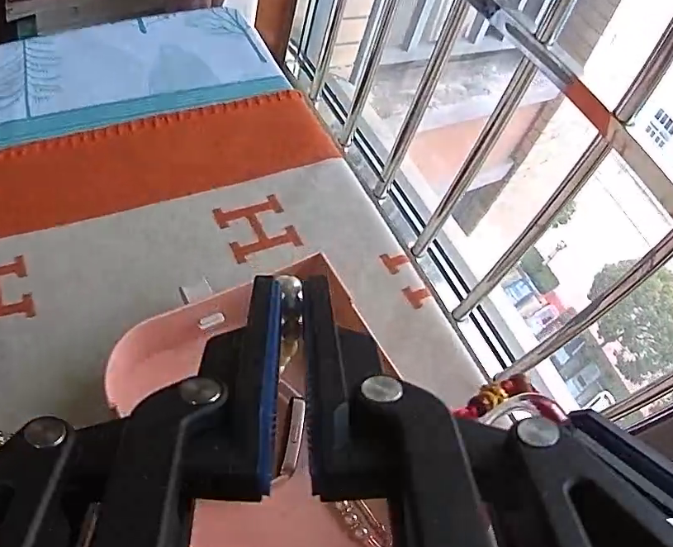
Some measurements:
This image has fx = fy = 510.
The picture puts the spot at 5,65 at a depth of 34 centimetres.
In the depth comparison of the spot at 399,173 and the spot at 634,98, the closer one is the spot at 634,98.
Depth comparison of the spot at 291,45 and the spot at 66,10: the farther is the spot at 291,45.
Comparing how far the spot at 367,92 and the spot at 202,249 are from the camera, the farther is the spot at 367,92.
A string stretched from the spot at 367,92 to the spot at 634,98 would measure 51 centimetres.
